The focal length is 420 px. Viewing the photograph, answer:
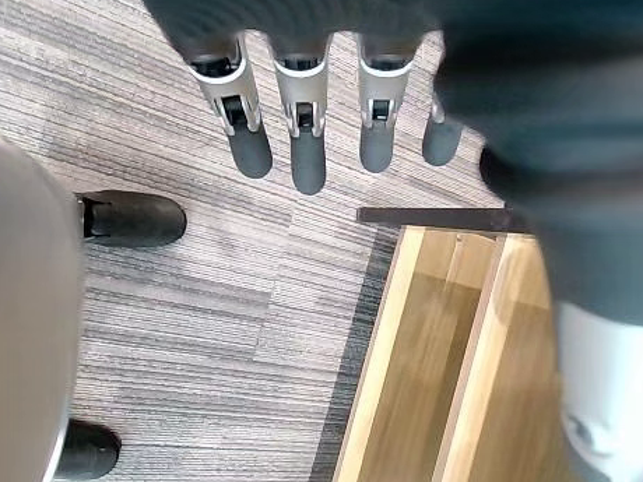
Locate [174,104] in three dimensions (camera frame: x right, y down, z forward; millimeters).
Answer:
(-177, -166, 512)

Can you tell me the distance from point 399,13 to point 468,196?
690 mm

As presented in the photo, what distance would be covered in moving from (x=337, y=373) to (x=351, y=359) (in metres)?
0.03

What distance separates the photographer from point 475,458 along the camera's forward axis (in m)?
0.40

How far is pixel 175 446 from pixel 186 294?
0.20 metres

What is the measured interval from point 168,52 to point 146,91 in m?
0.05

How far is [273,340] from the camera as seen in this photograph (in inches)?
23.21

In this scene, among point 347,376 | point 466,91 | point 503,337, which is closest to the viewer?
point 466,91

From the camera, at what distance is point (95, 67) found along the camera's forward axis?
0.48m

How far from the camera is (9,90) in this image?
1.475 feet

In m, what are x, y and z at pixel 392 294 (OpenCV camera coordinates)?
(0.093, 0.069, 0.551)

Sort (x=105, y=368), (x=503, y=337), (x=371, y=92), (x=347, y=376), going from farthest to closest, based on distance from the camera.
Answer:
(x=347, y=376) → (x=105, y=368) → (x=503, y=337) → (x=371, y=92)

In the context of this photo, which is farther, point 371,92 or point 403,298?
point 403,298

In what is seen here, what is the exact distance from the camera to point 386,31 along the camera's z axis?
2.95 inches

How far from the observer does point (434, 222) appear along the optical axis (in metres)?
0.46

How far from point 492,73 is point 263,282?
1.766ft

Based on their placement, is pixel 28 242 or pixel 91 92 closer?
pixel 28 242

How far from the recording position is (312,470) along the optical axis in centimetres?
63.3

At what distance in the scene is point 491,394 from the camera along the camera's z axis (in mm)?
397

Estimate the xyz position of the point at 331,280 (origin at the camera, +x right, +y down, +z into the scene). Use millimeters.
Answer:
(16, 57, 618)

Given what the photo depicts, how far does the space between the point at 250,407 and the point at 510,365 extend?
355 mm

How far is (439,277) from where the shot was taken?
1.845 feet
